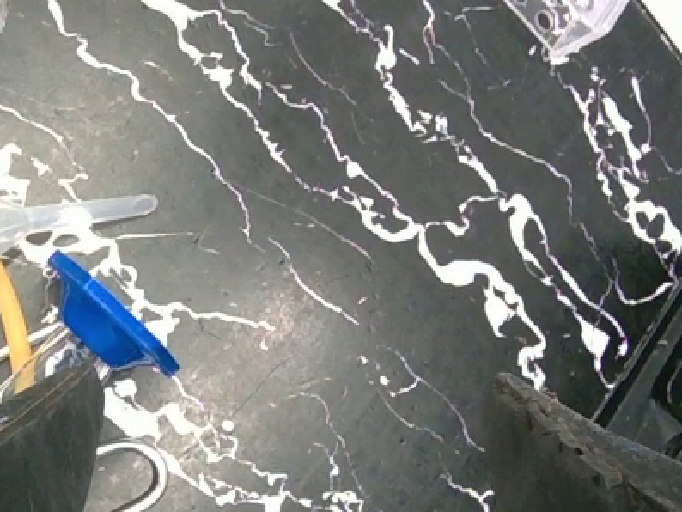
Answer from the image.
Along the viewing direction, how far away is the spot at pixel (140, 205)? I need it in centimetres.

Maybe 28.2 centimetres.

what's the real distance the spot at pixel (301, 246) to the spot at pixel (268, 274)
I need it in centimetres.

About 1.9 centimetres.

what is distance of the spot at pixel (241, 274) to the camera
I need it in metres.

0.302 metres from the camera.

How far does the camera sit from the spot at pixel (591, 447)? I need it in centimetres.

Its depth is about 10.2 centimetres.

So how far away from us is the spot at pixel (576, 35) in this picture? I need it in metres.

The depth is 0.397 metres.

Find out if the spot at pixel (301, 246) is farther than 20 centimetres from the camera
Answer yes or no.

yes

